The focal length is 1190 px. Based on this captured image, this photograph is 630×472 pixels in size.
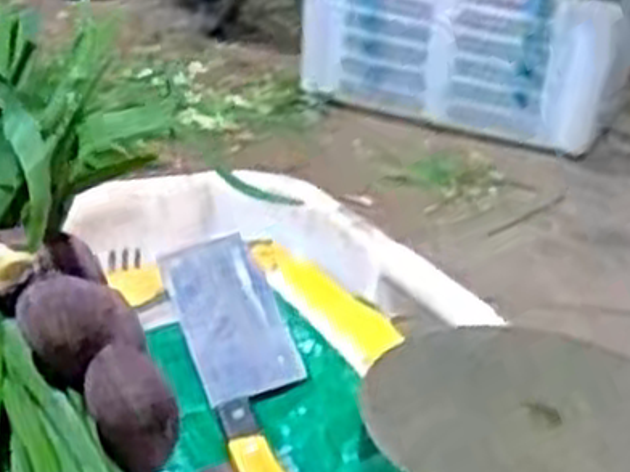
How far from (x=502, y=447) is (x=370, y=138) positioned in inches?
51.98

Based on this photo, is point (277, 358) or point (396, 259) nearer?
point (277, 358)

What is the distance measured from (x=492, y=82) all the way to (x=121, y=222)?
1.109 meters

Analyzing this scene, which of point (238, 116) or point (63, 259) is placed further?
point (238, 116)

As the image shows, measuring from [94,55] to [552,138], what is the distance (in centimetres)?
80.8

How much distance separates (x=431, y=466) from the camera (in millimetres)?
630

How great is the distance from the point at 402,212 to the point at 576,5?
1.497ft

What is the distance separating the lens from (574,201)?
70.48 inches

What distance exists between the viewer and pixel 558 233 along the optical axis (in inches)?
67.28

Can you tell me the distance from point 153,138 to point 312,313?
117.5cm

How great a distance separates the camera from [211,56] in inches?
86.53

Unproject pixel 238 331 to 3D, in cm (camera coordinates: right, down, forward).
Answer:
(-5.2, 6.5, 80.5)

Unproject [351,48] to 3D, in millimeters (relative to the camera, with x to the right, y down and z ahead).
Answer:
(61, -318, 2005)

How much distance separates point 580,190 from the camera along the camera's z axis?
182.6cm

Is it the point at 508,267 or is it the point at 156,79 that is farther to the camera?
the point at 156,79

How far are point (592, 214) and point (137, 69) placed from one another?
846 mm

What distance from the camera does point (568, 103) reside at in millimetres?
1914

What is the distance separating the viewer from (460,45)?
1.925 m

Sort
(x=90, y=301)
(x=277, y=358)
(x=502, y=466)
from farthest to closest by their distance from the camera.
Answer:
(x=277, y=358) > (x=502, y=466) > (x=90, y=301)

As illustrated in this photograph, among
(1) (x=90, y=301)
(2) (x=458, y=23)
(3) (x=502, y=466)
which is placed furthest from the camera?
(2) (x=458, y=23)

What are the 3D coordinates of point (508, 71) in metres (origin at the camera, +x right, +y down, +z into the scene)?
(0.311, -0.265, 1.896)

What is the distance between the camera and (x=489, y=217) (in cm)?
173.3

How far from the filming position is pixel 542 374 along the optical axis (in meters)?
0.733
